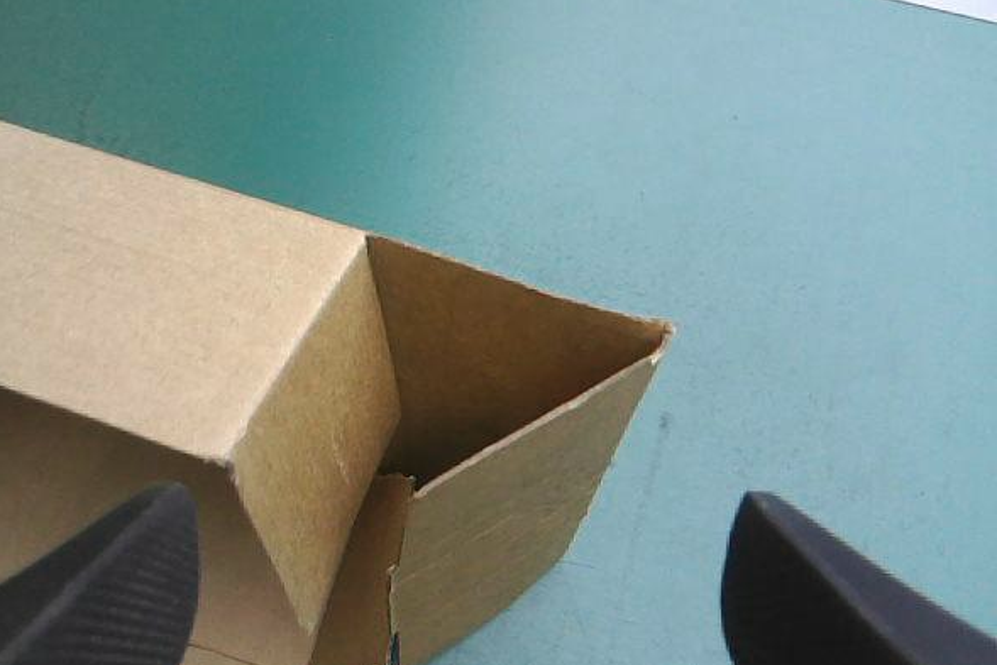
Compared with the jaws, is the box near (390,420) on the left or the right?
The answer is left.
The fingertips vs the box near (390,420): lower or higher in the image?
In the image, the fingertips appear lower than the box near (390,420).
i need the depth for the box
Roughly 36.2cm.
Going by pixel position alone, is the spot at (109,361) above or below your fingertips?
The spot at (109,361) appears above the fingertips in the picture.
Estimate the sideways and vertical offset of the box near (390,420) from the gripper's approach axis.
It's 2.9cm left and 9.3cm down.
